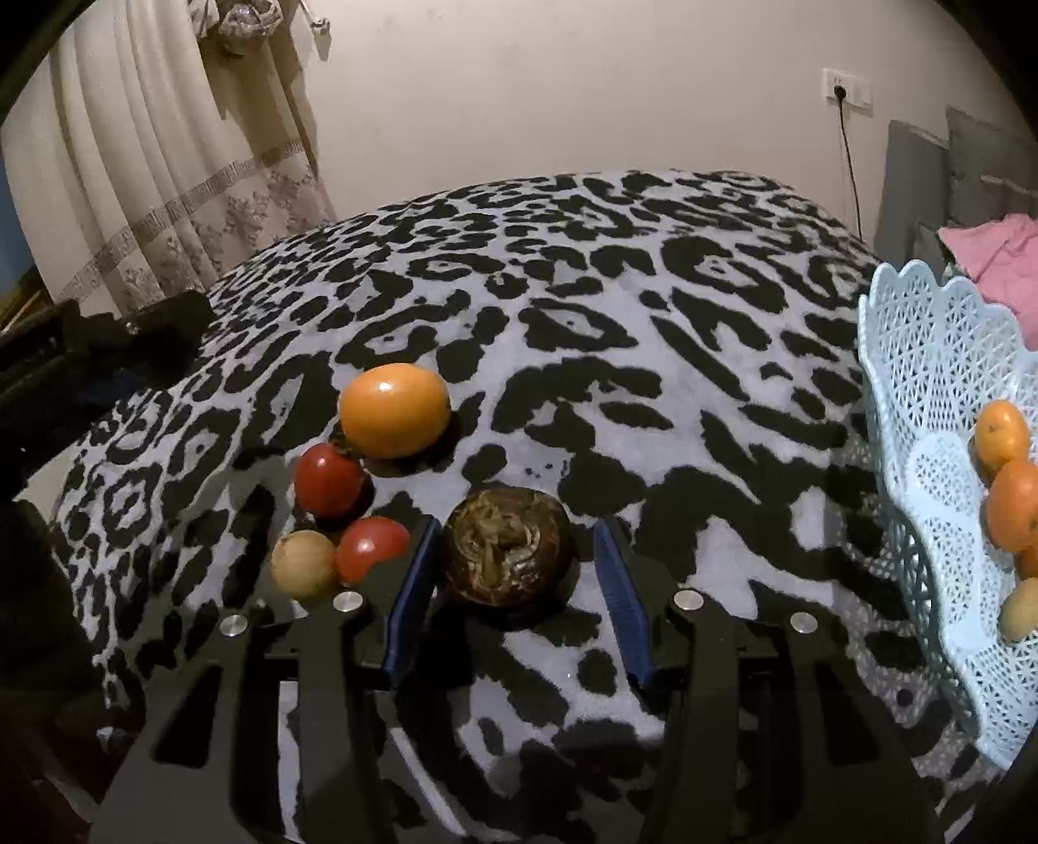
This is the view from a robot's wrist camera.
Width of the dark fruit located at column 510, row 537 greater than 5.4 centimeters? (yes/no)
no
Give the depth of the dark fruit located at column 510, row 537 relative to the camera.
~10.6 centimeters
